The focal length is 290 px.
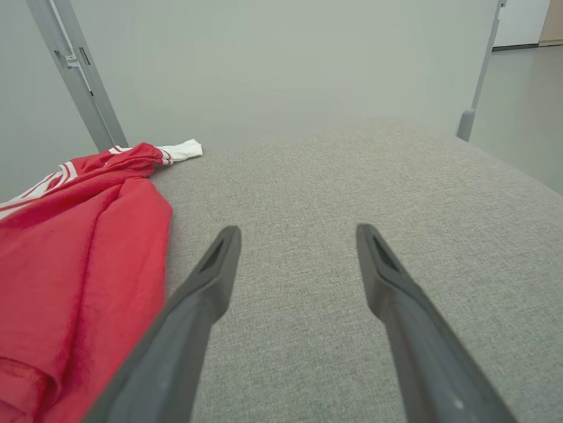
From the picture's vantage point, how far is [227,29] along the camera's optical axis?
62.4cm

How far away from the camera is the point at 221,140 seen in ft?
2.500

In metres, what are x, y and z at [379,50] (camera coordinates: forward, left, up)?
(0.708, -0.243, 0.400)

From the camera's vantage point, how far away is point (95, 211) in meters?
0.252

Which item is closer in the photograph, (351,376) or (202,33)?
(351,376)

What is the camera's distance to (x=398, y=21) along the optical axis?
678mm

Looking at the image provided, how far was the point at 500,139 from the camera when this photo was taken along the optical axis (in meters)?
1.642

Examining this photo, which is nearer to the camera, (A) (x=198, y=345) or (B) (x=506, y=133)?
(A) (x=198, y=345)

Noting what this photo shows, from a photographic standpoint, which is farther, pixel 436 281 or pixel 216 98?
pixel 216 98

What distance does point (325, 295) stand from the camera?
0.208 meters

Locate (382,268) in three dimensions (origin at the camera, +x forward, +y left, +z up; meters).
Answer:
(0.084, -0.029, -0.017)

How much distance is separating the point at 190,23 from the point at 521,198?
66.5 centimetres

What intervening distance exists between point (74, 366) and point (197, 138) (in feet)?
2.143

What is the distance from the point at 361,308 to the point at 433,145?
0.296 meters

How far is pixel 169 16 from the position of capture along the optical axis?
0.593 meters

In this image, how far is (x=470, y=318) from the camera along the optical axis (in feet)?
0.618

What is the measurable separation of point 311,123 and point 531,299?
66.4 centimetres

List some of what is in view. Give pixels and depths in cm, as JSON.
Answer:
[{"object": "jersey", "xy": [58, 271], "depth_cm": 19.9}]
